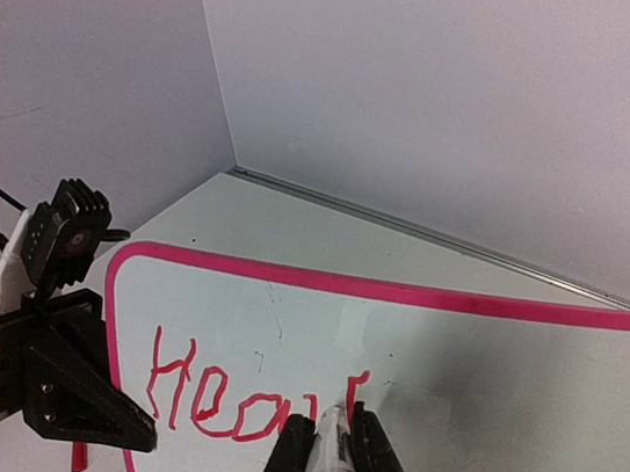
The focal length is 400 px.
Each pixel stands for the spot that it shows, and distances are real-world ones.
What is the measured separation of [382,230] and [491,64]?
27.4cm

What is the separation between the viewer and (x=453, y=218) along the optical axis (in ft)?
1.786

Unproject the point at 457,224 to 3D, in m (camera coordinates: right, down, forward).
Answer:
(0.203, -0.016, 0.545)

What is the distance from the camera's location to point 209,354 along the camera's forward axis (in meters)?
0.152

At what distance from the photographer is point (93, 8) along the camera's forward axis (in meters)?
0.458

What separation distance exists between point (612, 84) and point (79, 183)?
456 mm

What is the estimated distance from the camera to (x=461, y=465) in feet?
0.384

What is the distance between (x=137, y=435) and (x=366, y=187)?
20.22 inches

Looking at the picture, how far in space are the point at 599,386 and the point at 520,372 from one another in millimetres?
28

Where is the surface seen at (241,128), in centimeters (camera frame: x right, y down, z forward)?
(-13.9, -20.4, 73.0)

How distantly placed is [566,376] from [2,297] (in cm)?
25.4

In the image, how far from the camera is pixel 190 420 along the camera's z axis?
15.8 centimetres

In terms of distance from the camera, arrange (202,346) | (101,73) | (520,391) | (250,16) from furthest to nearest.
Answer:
1. (250,16)
2. (101,73)
3. (202,346)
4. (520,391)

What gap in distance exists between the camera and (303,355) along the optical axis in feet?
0.458

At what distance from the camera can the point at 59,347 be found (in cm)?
17.3

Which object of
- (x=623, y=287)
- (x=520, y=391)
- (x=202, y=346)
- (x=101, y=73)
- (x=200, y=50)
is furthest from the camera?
(x=200, y=50)

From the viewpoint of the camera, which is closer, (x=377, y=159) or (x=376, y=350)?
(x=376, y=350)

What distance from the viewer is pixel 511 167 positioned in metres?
0.444

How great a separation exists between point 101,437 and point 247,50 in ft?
1.954

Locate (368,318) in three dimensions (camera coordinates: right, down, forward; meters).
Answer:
(0.018, 0.027, 0.130)

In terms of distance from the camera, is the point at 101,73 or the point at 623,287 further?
the point at 101,73

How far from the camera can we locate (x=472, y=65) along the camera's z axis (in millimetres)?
402
